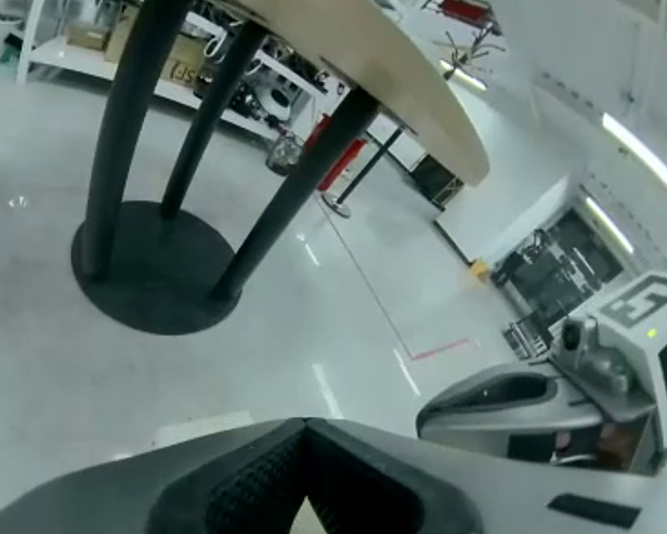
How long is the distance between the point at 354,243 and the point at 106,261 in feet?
4.99

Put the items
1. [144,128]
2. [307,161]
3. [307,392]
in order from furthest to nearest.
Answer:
[144,128] → [307,392] → [307,161]

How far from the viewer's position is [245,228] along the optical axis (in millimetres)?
1185

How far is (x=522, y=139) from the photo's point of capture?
4.06 m

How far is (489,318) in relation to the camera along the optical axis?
10.888 ft

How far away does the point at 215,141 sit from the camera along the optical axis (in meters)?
1.60

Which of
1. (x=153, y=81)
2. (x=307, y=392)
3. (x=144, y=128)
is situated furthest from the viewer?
(x=144, y=128)

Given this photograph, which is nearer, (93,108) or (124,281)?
(124,281)

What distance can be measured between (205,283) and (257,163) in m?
1.20

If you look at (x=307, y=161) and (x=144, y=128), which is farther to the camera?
(x=144, y=128)

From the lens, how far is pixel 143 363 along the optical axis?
0.55m

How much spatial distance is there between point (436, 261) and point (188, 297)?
2.93m

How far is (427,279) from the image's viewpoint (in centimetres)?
248.7

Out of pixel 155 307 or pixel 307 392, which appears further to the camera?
pixel 307 392

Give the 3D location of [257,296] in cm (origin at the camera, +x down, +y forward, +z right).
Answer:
(10.6, 97.2, -27.5)

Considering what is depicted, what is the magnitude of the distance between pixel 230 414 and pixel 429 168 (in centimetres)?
506.5

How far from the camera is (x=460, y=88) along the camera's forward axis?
4.65 metres

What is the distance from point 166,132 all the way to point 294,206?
120.6 centimetres

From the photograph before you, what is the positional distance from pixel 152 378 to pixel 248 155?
63.23 inches

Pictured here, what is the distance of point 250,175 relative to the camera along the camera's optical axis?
1.57 m

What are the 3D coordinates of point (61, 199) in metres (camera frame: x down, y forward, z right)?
(-0.242, 0.639, -0.873)

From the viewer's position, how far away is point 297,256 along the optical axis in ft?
4.36

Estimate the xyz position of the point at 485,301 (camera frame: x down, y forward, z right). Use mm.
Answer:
(480, 3843, 2247)
